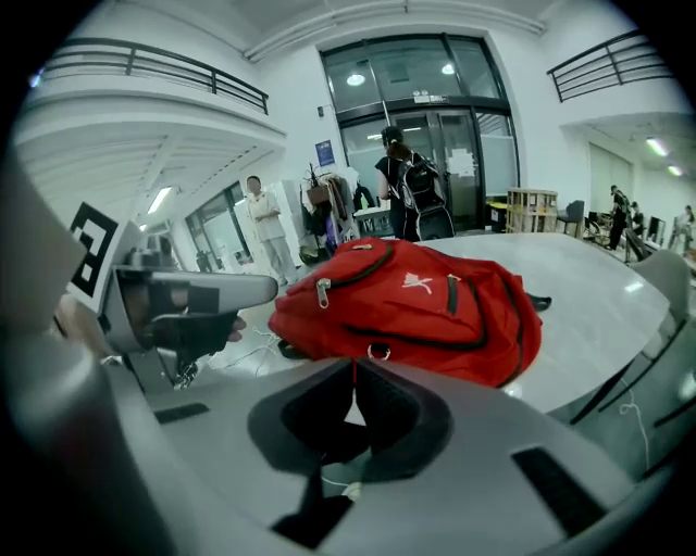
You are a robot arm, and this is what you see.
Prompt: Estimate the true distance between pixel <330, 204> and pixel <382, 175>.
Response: around 5.0 ft

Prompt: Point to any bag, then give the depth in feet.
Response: <419, 300>, 0.8 ft

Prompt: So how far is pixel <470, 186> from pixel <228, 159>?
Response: around 16.5 ft

